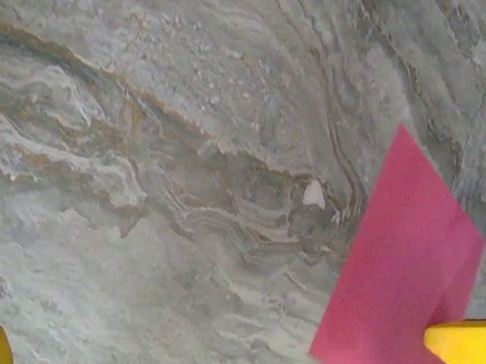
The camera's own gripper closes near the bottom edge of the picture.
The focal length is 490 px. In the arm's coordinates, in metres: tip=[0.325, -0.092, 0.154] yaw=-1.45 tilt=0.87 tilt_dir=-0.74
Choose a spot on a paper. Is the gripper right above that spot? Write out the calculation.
Paper: pixel (407, 279)
Where the gripper would land: (20, 272)
Gap right in the image: about 0.295 m
Gap up in the image: about -0.032 m
Image right, in the arm's axes = (cos(yaw), sin(yaw)) = (cos(-1.45), sin(-1.45)) = (0.121, -0.993)
Image up, in the arm's axes = (-sin(yaw), cos(yaw)) = (0.993, 0.121)
Move = gap right * image right + gap up * image up = 0.295 * (0.121, -0.993) + (-0.032) * (0.993, 0.121) = (0.004, -0.297) m
New position = tip + move = (0.325, -0.092) + (0.004, -0.297) = (0.329, -0.389) m
Length of the move = sqrt(0.004^2 + (-0.297)^2) = 0.297 m
Lined up (within 0.02 m)? 0.297 >= 0.02, so no
